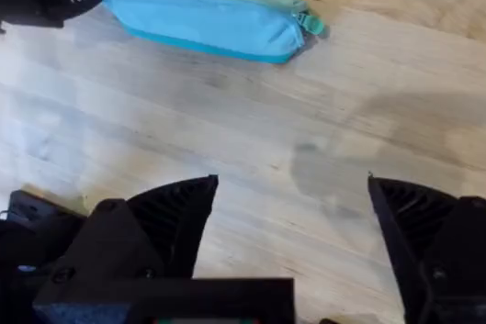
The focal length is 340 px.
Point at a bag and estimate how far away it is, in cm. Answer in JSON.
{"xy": [208, 23], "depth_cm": 36.4}
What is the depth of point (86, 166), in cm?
49.0
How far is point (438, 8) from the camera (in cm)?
37.3
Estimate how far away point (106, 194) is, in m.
0.489
